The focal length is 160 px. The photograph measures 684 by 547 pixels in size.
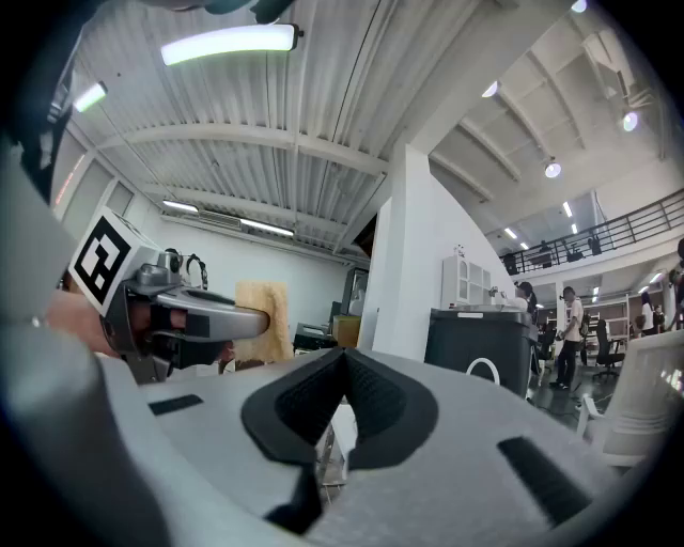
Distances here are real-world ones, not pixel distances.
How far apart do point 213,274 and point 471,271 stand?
5849 millimetres

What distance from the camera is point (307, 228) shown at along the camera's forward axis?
3734mm

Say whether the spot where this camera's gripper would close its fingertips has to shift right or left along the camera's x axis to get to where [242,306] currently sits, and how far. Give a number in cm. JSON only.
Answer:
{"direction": "left", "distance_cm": 9.1}

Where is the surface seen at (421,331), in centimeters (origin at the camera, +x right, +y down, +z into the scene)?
(43.8, 36.9, 84.8)

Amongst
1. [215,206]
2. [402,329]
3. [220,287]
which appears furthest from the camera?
[220,287]

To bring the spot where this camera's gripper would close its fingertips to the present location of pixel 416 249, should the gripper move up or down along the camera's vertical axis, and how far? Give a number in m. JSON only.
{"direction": "up", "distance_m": 0.171}

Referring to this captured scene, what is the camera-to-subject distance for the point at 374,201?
2.158 metres

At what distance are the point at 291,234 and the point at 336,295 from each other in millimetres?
2003

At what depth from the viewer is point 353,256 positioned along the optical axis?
14.902 ft

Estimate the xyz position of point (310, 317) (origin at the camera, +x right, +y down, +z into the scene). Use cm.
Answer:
(-94.0, 129.9, 404.6)

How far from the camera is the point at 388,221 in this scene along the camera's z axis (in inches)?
84.50

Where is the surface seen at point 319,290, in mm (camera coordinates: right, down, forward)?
(-744, 592, 4302)

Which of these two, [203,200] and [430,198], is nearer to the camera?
[430,198]

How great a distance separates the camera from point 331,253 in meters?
4.499

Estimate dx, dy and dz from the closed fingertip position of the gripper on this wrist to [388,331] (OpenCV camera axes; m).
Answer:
(0.243, 0.303, 0.743)

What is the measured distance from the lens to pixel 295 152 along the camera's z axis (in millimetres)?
1566

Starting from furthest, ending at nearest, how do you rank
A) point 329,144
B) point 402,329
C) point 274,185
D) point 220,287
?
1. point 220,287
2. point 274,185
3. point 329,144
4. point 402,329

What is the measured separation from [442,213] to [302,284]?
3633 mm

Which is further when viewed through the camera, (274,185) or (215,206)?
(215,206)

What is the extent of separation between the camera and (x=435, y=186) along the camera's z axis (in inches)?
102.52

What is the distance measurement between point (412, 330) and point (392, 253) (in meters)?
0.495

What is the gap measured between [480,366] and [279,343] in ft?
3.008

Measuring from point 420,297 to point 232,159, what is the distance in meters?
3.092

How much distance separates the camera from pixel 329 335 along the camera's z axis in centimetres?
207.6

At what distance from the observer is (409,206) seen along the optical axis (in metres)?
1.012

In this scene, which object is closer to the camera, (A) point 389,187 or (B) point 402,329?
(B) point 402,329

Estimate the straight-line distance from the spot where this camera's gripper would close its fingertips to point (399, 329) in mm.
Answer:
813
